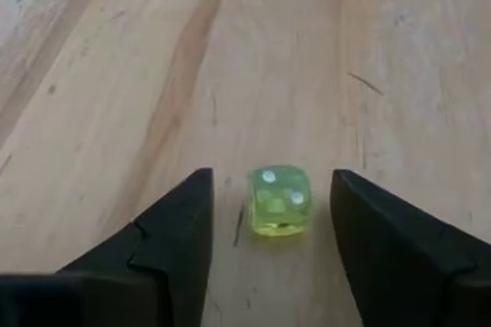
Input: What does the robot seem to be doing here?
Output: It seems to be lining up its gripper to pick up a small item from a wooden surface.
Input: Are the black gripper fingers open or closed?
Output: The gripper fingers are open, with a gap between them.
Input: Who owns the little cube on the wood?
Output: I can't tell who owns it from the photo.
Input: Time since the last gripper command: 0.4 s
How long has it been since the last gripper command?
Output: 0.4 s
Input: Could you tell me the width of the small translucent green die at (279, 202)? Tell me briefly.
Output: Maybe 15 millimeters.
